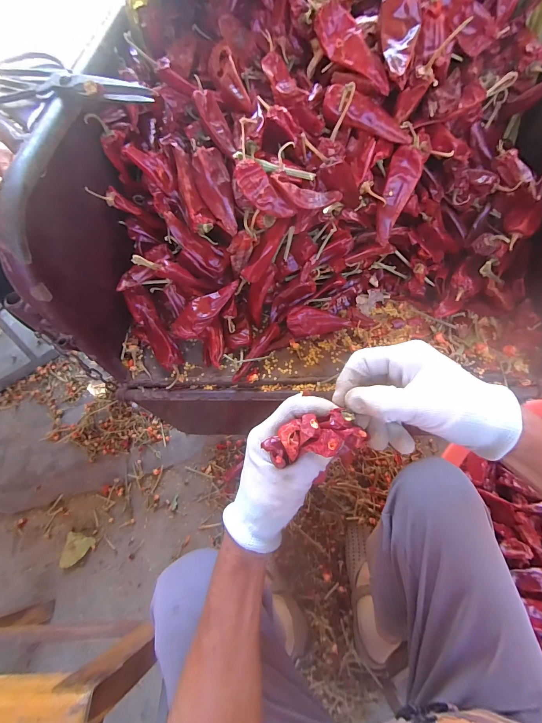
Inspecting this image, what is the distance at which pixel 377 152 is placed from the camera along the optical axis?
32.3 centimetres

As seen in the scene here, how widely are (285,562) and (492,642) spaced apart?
0.422 meters

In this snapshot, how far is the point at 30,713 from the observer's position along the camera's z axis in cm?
29.8

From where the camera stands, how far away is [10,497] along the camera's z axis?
2.449 feet

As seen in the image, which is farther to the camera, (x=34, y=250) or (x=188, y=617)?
(x=188, y=617)

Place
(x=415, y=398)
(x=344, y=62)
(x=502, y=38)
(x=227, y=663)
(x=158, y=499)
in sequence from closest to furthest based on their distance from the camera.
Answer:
(x=415, y=398) < (x=227, y=663) < (x=344, y=62) < (x=502, y=38) < (x=158, y=499)

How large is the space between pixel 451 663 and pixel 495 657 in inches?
1.83

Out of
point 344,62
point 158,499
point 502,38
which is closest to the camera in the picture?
point 344,62

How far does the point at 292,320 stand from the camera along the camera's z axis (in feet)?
1.318

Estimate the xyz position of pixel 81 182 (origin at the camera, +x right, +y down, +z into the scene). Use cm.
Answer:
(-20.1, -19.1, 33.9)

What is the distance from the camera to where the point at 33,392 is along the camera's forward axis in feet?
2.745

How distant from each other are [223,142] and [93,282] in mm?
211

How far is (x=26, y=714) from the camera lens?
29.7 centimetres

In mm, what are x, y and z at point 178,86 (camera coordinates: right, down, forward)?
(-101, -301, 344)

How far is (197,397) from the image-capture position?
15.80 inches

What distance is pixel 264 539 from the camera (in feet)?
0.844

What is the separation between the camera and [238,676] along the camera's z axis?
0.254m

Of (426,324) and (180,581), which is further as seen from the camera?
(426,324)

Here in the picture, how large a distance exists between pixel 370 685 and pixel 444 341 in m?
0.627

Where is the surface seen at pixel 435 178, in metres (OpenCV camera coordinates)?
(0.188, -0.209, 0.353)

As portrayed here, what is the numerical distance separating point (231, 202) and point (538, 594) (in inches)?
26.78

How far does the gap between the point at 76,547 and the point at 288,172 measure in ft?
2.745

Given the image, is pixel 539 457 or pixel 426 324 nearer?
pixel 539 457
